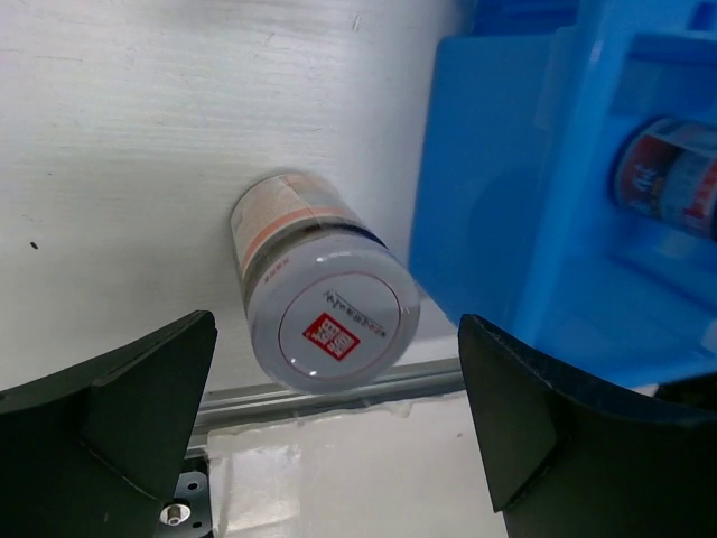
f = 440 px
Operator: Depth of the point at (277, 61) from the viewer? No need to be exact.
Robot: 8 in
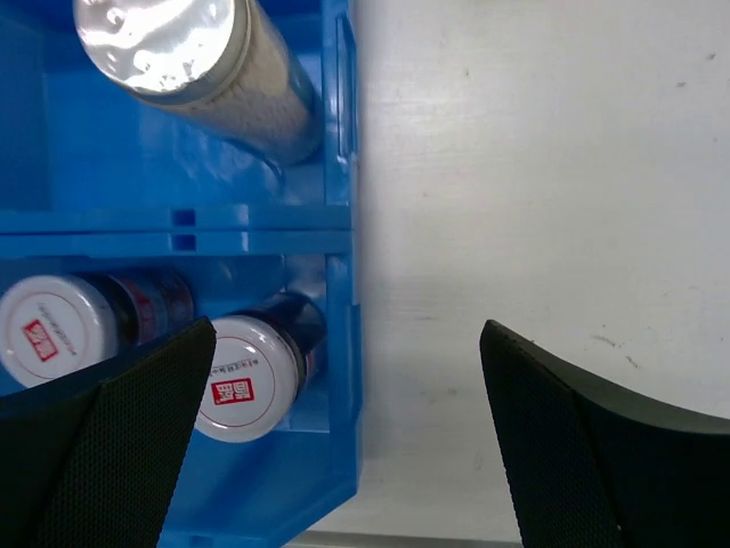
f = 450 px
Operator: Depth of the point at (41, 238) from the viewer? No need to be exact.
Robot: 8 in
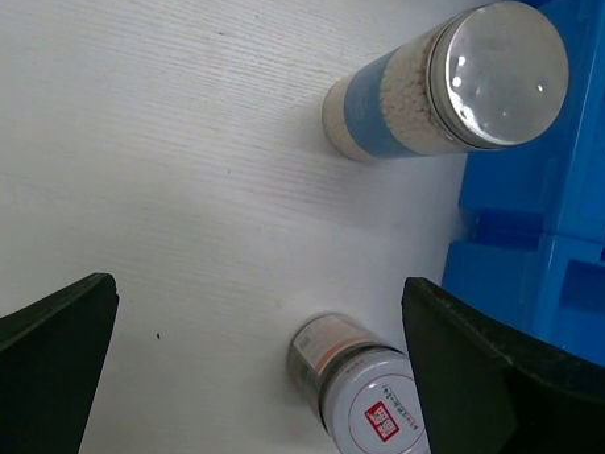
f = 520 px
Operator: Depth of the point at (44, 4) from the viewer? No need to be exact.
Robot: 11 in
